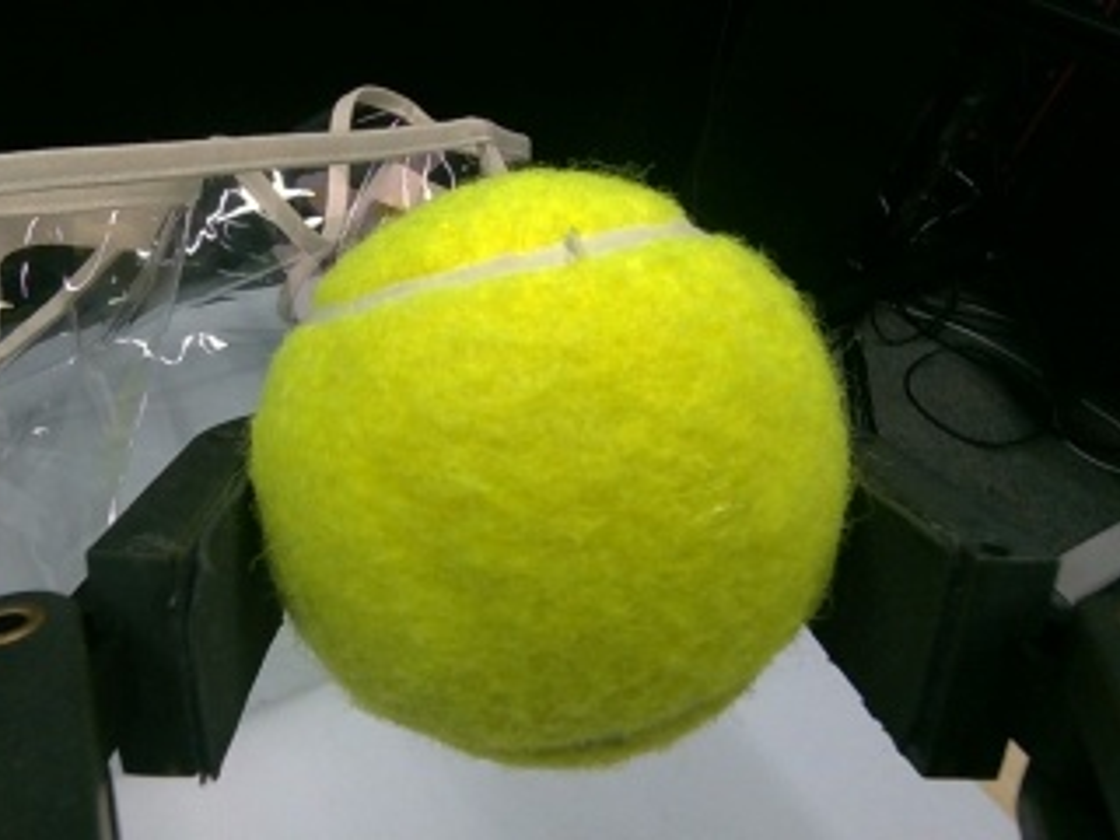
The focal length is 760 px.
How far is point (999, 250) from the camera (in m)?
1.713
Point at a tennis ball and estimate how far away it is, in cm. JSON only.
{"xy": [547, 463], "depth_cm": 6.3}
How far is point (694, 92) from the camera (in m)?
1.360
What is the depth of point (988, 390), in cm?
152.8
